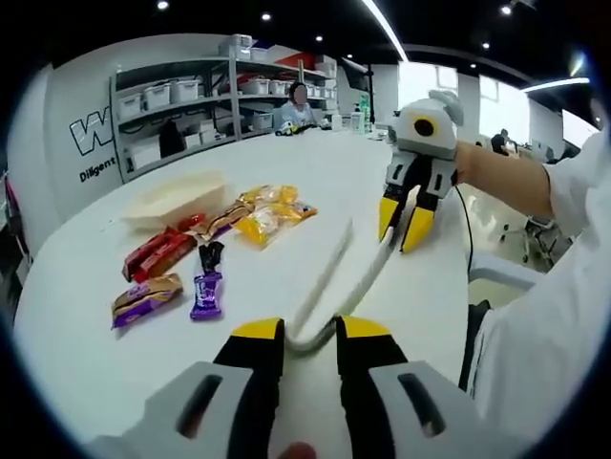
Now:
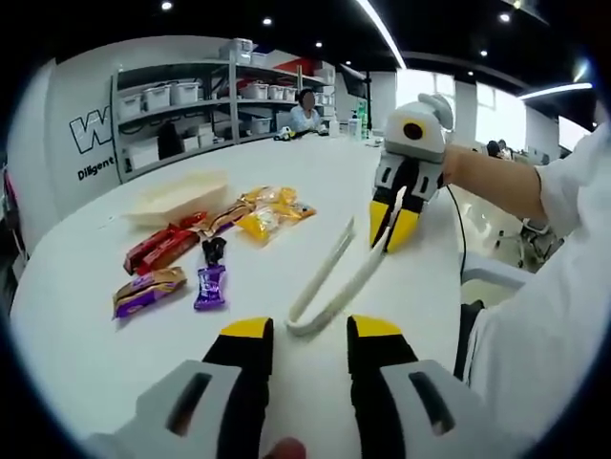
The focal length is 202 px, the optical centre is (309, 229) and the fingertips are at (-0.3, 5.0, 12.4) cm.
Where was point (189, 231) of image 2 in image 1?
[186, 235]
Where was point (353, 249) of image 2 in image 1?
[354, 251]
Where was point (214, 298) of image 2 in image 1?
[210, 308]
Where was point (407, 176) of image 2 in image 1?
[419, 173]
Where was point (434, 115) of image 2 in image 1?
[445, 111]
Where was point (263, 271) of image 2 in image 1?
[261, 276]
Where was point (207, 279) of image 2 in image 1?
[203, 288]
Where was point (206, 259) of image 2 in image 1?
[203, 266]
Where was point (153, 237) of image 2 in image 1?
[150, 242]
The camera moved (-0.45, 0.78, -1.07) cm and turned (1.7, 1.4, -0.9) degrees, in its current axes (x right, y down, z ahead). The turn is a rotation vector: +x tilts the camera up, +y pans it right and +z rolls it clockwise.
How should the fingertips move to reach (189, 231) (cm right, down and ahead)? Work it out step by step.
Match in image 1: (186, 235)
Lens distortion: too large to triangulate
Depth by eye ≈ 20.7 cm
Right of the camera ≈ -14.1 cm
Down from the camera ≈ 0.3 cm
Offset = (right, down, depth) − fingertips = (-14.1, 0.3, 20.7) − (-0.3, 5.0, 12.4) = (-13.8, -4.7, 8.3) cm
Between the fingers? no
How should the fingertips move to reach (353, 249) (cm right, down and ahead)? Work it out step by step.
Match in image 1: (354, 251)
Lens distortion: small
Without the rotation = (354, 251) rotated by (-1.7, -1.4, 0.9) degrees = (349, 258)
Disparity in y = 258 − 249 = 9 px, too small to triangulate
Depth by eye ≈ 19.9 cm
Right of the camera = (x − centre x) × depth ÷ focal length = (353 − 309) × 19.9 ÷ 202 = 4.3 cm
Down from the camera = (y − centre y) × depth ÷ focal length = (249 − 229) × 19.9 ÷ 202 = 2.0 cm
Offset = (right, down, depth) − fingertips = (4.3, 2.0, 19.9) − (-0.3, 5.0, 12.4) = (4.6, -3.0, 7.5) cm
Between the fingers? no
